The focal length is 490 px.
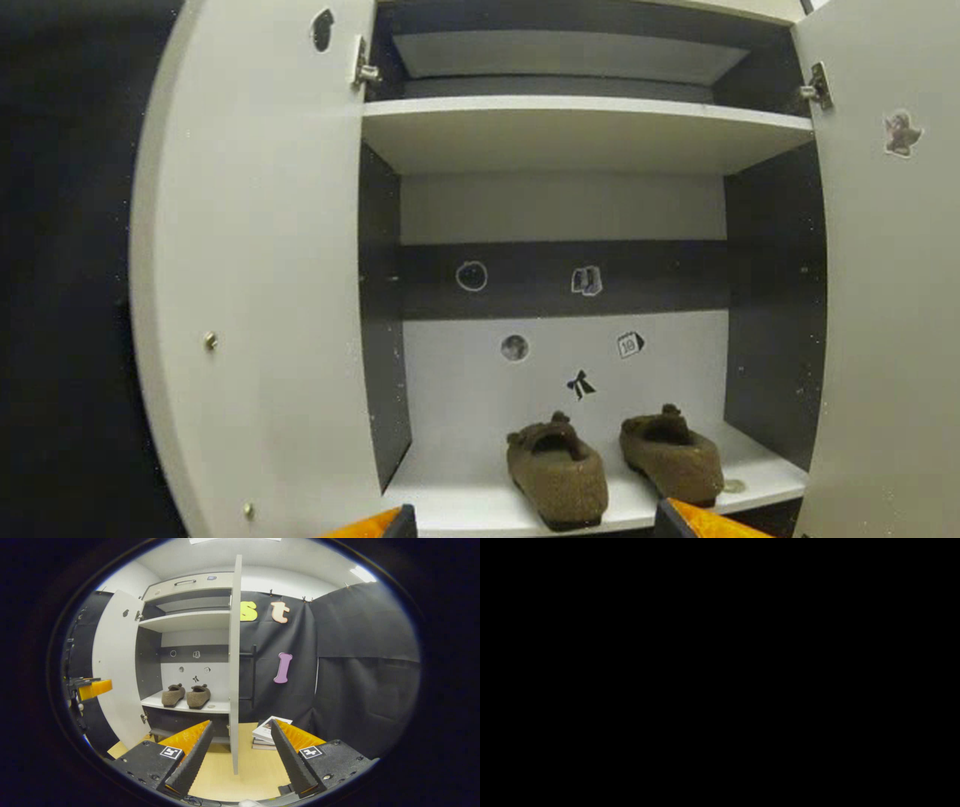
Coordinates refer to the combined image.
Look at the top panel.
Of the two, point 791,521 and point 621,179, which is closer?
point 791,521

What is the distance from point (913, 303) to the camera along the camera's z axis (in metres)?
0.28

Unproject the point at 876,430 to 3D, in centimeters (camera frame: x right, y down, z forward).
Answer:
(35.9, 16.3, 29.8)

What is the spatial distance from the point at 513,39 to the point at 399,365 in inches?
19.54

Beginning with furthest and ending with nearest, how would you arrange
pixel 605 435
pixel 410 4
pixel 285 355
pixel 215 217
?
pixel 605 435 → pixel 410 4 → pixel 285 355 → pixel 215 217

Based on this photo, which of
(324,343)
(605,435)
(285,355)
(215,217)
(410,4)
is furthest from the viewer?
(605,435)

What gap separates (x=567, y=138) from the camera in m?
0.45

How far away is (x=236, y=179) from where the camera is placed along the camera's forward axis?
212 mm

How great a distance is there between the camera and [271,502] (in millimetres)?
214

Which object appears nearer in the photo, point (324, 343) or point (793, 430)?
point (324, 343)

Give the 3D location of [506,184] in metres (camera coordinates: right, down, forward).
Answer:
(0.035, -0.132, 0.640)

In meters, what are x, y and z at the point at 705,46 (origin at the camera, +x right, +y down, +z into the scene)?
(0.275, -0.333, 0.499)

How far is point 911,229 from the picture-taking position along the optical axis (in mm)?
278

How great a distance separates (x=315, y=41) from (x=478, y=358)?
482mm

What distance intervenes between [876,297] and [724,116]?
0.780ft

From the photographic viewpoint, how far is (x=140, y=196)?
5.61 inches

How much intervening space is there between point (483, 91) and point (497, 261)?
0.966 feet

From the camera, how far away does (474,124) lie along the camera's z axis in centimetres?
41.5

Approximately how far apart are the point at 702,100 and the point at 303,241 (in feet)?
2.10

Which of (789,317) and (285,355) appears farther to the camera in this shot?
(789,317)

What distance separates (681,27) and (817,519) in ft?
2.17

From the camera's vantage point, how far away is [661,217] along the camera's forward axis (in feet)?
2.09

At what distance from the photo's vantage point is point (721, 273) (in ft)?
2.08
